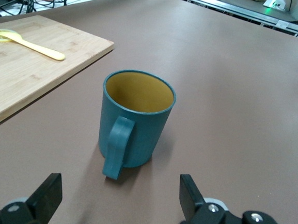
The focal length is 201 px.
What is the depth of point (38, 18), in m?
0.53
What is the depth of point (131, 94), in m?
0.27
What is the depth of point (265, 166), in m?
0.30
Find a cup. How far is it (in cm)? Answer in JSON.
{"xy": [135, 120], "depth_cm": 19.4}
